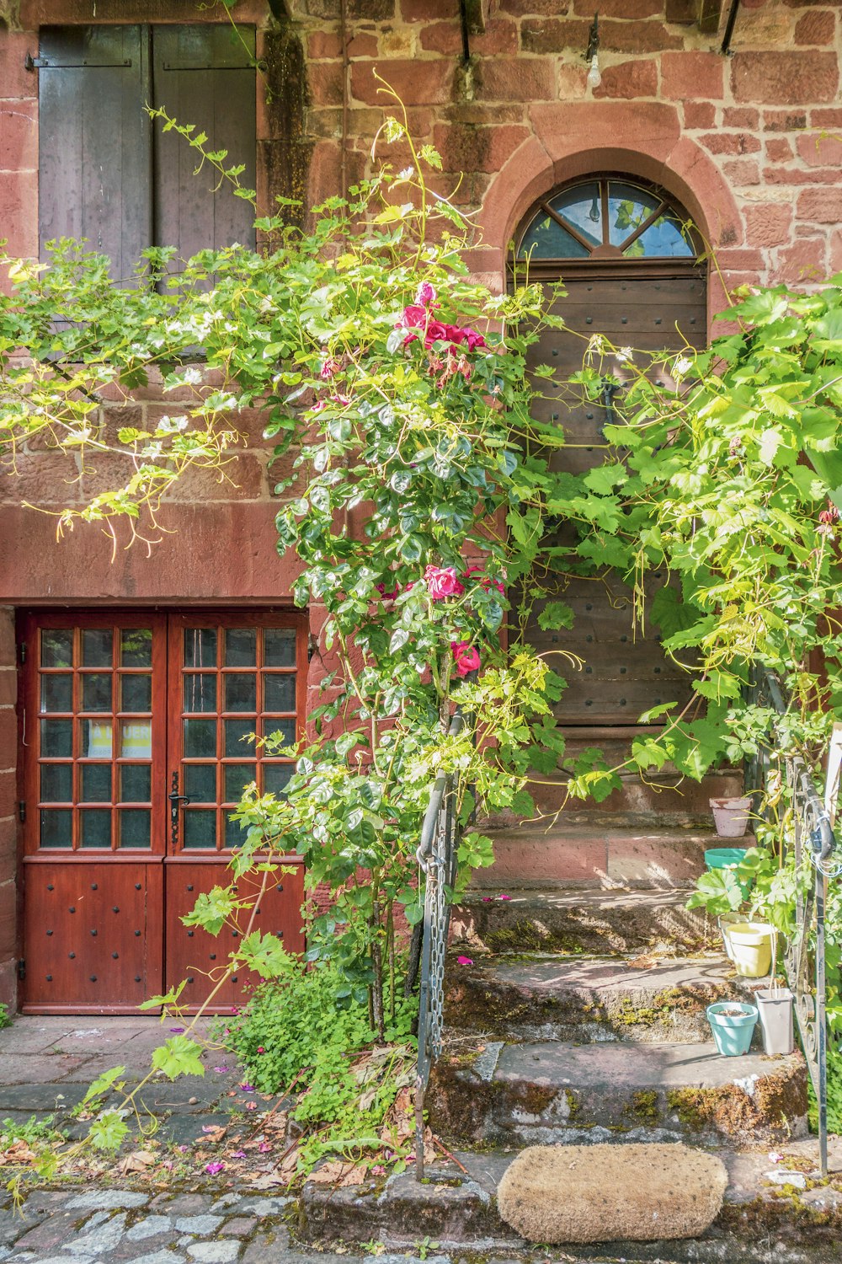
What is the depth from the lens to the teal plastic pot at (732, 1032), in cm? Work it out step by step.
Opposite edges: (732, 1001), (732, 1055)
Physical size across the line of sight ≈ 19.1 cm
Size in the image = 1055 - 1001 = 54 px
Focal length ≈ 980 px
Distance from the camera = focal length × physical size / size in the image = 980 × 19.1 / 54 = 346.6 cm
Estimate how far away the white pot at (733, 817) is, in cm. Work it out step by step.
Opposite edges: (709, 803), (751, 803)
Physical size across the line of sight ≈ 19.6 cm
Size in the image = 751 - 709 = 42 px
Distance from the camera = focal length × physical size / size in the image = 980 × 19.6 / 42 = 457.3 cm
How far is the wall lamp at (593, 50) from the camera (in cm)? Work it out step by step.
Opposite edges: (595, 13), (598, 86)
Physical size across the line of sight ≈ 35.5 cm
Size in the image = √((598 - 595)² + (86 - 13)²) = 73 px
Distance from the camera = focal length × physical size / size in the image = 980 × 35.5 / 73 = 476.6 cm
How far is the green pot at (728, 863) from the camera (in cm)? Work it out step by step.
Opposite edges: (744, 848), (744, 898)
Physical size across the line of sight ≈ 21.8 cm
Size in the image = 898 - 848 = 50 px
Distance from the camera = focal length × physical size / size in the image = 980 × 21.8 / 50 = 427.3 cm
